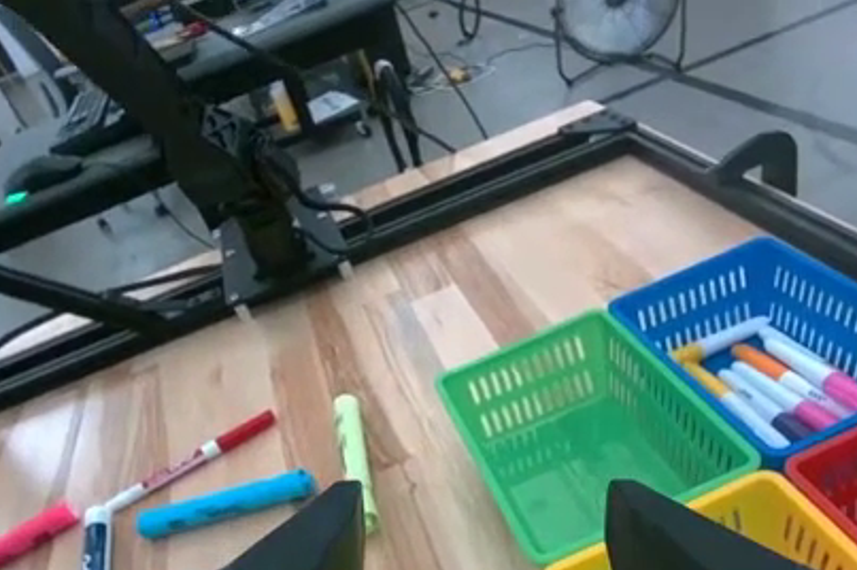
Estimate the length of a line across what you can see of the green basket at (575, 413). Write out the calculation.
Physical size ~ 12.8 cm
Opposite edges: (484, 474), (683, 383)
Size in pixels = sqrt((683 - 484)**2 + (474 - 383)**2) = 219 px
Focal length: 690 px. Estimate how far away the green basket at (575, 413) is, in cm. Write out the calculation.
Distance from the camera = focal length * physical size / size in pixels = 690 * 12.8 / 219 = 40.3 cm
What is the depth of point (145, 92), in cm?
52.0
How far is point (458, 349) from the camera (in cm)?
52.5
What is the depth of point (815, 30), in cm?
300.0
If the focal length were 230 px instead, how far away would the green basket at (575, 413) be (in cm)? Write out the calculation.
Distance from the camera = focal length * physical size / size in pixels = 230 * 12.8 / 219 = 13.4 cm
